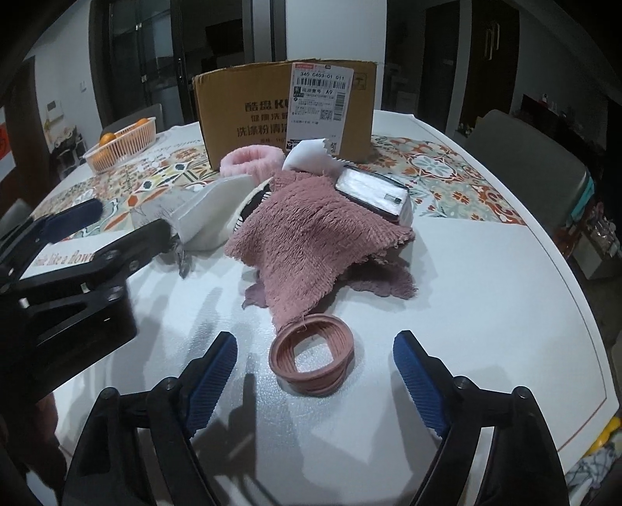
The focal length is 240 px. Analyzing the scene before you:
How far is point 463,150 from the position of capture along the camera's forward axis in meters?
0.39

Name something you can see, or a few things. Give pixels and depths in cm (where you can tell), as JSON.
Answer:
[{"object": "coiled pink hair ring", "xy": [311, 354]}, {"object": "towel", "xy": [311, 238], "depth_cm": 14.2}, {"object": "cardboard box", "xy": [284, 113], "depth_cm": 25.3}, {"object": "wipes packet", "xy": [373, 193], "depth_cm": 15.1}]

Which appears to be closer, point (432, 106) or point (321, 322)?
point (321, 322)

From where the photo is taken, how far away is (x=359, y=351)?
0.462 feet

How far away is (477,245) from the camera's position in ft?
0.67

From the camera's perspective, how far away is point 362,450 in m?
0.10

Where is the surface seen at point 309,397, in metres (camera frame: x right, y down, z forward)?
(-0.003, 0.073, 0.122)

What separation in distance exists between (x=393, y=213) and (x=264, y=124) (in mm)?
222

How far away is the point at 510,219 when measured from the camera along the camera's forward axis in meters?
0.24

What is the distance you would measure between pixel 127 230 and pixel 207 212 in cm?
15.5

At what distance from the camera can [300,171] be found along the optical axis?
0.561 ft

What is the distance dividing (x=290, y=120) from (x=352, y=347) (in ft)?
0.89

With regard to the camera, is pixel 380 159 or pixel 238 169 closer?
pixel 238 169

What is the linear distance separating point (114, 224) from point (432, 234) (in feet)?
1.29

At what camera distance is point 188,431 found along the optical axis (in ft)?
0.19

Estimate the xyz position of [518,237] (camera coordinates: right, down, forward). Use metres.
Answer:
(0.254, -0.039, 0.217)

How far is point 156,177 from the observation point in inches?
12.89

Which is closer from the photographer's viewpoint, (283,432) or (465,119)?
(283,432)
